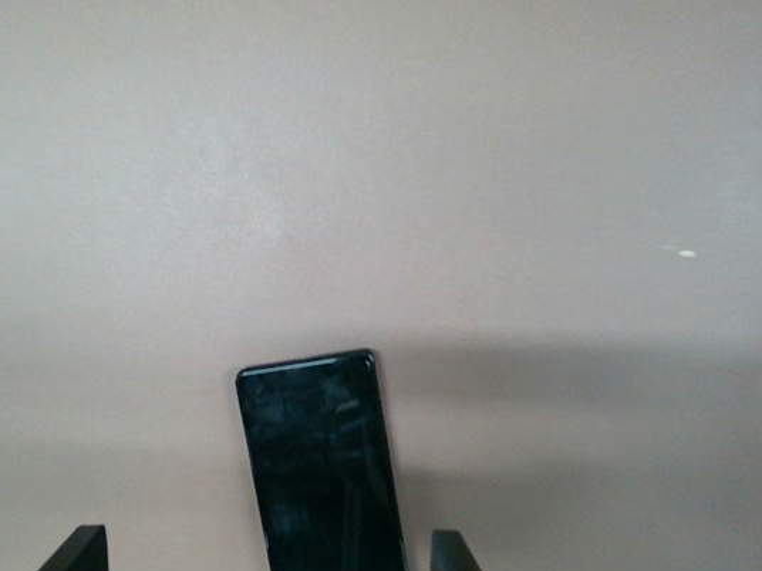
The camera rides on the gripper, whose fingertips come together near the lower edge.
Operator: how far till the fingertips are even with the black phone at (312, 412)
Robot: About 4.6in
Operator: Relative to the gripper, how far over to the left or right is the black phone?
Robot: Right 0.5in
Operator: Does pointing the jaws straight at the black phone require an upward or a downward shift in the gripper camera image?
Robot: Up
